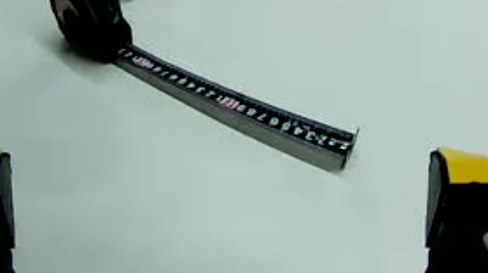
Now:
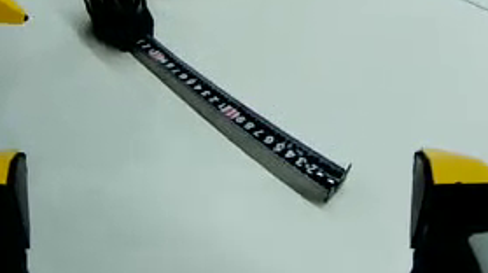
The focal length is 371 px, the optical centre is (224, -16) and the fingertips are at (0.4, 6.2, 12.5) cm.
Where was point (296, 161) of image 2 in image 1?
[305, 136]
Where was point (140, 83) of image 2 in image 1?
[128, 90]
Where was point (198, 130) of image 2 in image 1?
[196, 125]
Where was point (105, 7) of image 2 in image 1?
[82, 22]
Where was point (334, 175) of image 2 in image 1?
[345, 141]
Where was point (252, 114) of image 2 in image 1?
[252, 101]
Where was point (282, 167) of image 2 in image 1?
[292, 143]
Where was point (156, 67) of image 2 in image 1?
[143, 73]
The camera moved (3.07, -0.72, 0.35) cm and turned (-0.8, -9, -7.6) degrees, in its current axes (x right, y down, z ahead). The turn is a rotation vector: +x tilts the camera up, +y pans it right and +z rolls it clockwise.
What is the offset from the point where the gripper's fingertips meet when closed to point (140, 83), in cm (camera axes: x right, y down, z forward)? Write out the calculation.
In image 1: (128, 90)
Lens distortion: small
Corrected for the turn = (128, 90) rotated by (0.8, 9, 7.6) degrees = (176, 72)
Parallax in x = 176 - 140 = 36 px
Pixels from centre = 176 - 224 = -48 px
Depth = (focal length * move right - pixels from centre * move ahead) / parallax = (371 * 3.07 - (-48) * 0.35) / 36 = (1138.97 - (-16.8)) / 36 = 1155.77 / 36 = 32.1 cm
Right of the camera: about -7.6 cm
Down from the camera: about 9.0 cm
From the fingertips = (right, down, depth) - fingertips = (-7.6, 9.0, 32.1) - (0.4, 6.2, 12.5) = (-8.0, 2.8, 19.6) cm
Is that point where the fingertips would close? no
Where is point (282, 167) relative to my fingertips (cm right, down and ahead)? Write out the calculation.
In image 1: (292, 143)
Lens distortion: significant, but it mostly cancels in the depth
Corrected for the turn = (292, 143) rotated by (0.8, 9, 7.6) degrees = (331, 155)
Parallax in x = 331 - 282 = 49 px
Pixels from centre = 331 - 224 = 107 px
Depth = (focal length * move right - pixels from centre * move ahead) / parallax = (371 * 3.07 - 107 * 0.35) / 49 = (1138.97 - 37.45) / 49 = 1101.52 / 49 = 22.5 cm
Right of the camera: about 3.9 cm
Down from the camera: about 12.3 cm
From the fingertips = (right, down, depth) - fingertips = (3.9, 12.3, 22.5) - (0.4, 6.2, 12.5) = (3.5, 6.1, 10.0) cm
Is that point where the fingertips would close? no
